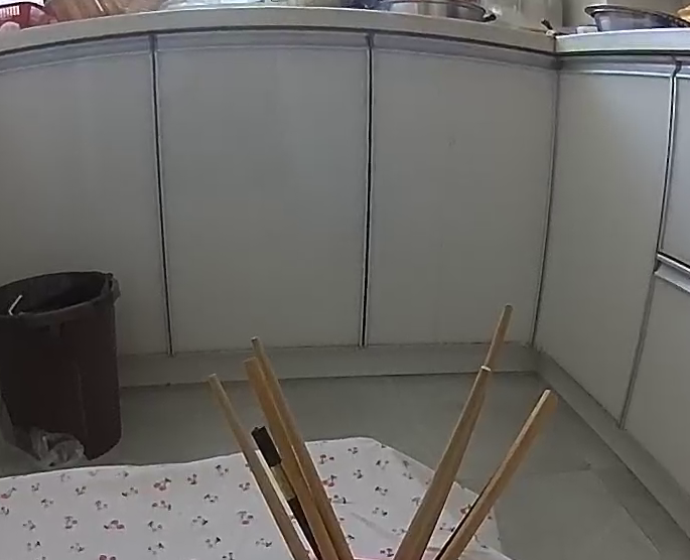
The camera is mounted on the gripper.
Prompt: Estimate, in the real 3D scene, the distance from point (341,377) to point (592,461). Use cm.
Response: ~56.8 cm

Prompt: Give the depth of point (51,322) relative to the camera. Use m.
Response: ~0.896 m

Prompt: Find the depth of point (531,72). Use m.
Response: ~1.221 m

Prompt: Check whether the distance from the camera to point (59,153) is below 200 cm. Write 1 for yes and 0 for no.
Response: 1

